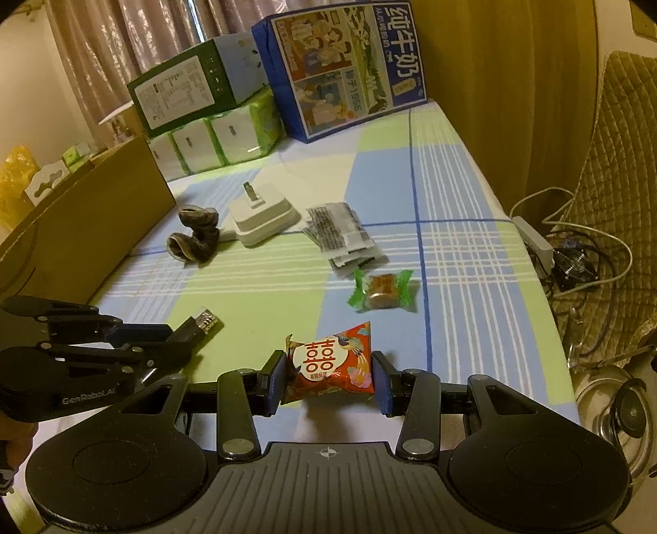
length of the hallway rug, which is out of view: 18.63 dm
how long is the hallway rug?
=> the hallway rug is 18.63 dm long.
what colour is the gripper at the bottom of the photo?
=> black and dark grey
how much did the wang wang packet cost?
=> can't tell from the photo
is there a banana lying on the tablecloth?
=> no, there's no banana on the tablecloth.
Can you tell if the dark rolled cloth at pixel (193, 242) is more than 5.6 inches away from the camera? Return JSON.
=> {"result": true}
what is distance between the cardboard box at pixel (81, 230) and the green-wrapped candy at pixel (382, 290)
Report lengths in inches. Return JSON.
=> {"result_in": 14.3}
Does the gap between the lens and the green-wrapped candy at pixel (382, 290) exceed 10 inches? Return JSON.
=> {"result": false}
